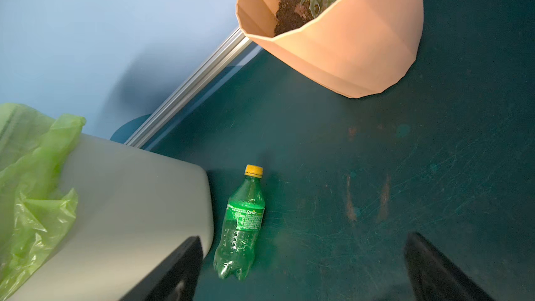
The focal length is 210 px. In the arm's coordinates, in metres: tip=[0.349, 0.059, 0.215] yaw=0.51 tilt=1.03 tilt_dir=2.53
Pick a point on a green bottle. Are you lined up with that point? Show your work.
Green bottle: pixel (234, 256)
Where the gripper would land, going straight down: (396, 232)
Gap right in the image: about -0.224 m
Gap up in the image: about -0.032 m
Image right, in the arm's axes = (cos(yaw), sin(yaw)) = (cos(0.51), sin(0.51)) = (0.873, 0.488)
Image up, in the arm's axes = (-sin(yaw), cos(yaw)) = (-0.488, 0.873)
Move = gap right * image right + gap up * image up = -0.224 * (0.873, 0.488) + (-0.032) * (-0.488, 0.873) = (-0.180, -0.137) m
Goal = tip + move = (0.349, 0.059) + (-0.180, -0.137) = (0.169, -0.078) m
Distance to move = sqrt((-0.180)^2 + (-0.137)^2) = 0.226 m
Lined up (within 0.02 m)? 0.226 >= 0.02, so no
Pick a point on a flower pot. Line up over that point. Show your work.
Flower pot: pixel (353, 49)
Where the gripper would land, going straight down: (396, 232)
Gap right in the image: about 0.017 m (measured in the arm's xy plane; from this camera angle, the point appears left of the landing spot)
Gap up in the image: about 0.150 m
Image right, in the arm's axes = (cos(yaw), sin(yaw)) = (cos(0.51), sin(0.51)) = (0.873, 0.488)
Image up, in the arm's axes = (-sin(yaw), cos(yaw)) = (-0.488, 0.873)
Move = gap right * image right + gap up * image up = 0.017 * (0.873, 0.488) + 0.150 * (-0.488, 0.873) = (-0.058, 0.139) m
Goal = tip + move = (0.349, 0.059) + (-0.058, 0.139) = (0.291, 0.198) m
Distance to move = sqrt((-0.058)^2 + 0.139^2) = 0.151 m
Lined up already (within 0.02 m)? 0.151 >= 0.02, so no
